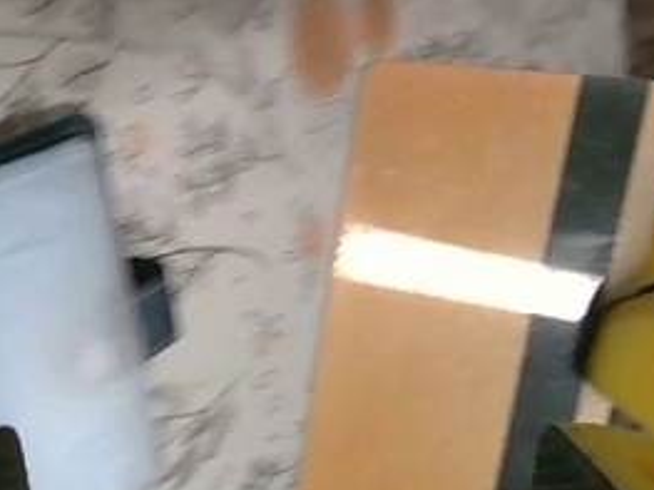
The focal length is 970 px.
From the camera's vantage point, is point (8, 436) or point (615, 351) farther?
point (615, 351)

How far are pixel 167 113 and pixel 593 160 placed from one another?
0.492 ft

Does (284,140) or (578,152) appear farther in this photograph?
(284,140)

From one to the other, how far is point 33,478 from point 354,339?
0.107 meters

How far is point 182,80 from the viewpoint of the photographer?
10.79 inches

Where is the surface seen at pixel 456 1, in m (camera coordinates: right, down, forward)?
(0.056, -0.106, 0.416)

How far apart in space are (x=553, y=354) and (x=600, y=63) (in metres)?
0.458

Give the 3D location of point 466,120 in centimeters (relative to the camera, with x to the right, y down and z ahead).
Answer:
(2.0, -1.9, 14.3)

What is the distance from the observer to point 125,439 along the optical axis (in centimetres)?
25.2

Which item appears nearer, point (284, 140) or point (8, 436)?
point (8, 436)

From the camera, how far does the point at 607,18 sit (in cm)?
59.0

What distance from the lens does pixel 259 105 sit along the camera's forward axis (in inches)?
12.07

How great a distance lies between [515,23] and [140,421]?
0.301m

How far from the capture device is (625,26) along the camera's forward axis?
0.620 meters

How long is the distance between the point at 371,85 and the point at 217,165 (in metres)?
0.158

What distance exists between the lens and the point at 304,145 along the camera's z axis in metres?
0.329

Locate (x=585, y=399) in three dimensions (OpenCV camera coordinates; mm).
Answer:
(42, 25, 166)

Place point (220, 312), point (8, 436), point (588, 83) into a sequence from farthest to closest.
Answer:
point (220, 312) > point (588, 83) > point (8, 436)

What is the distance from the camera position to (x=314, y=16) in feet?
1.071

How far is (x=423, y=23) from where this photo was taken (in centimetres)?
39.3

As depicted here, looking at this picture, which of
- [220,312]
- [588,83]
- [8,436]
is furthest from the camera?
[220,312]

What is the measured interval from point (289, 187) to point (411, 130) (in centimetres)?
18.4

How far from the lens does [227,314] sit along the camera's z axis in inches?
11.93
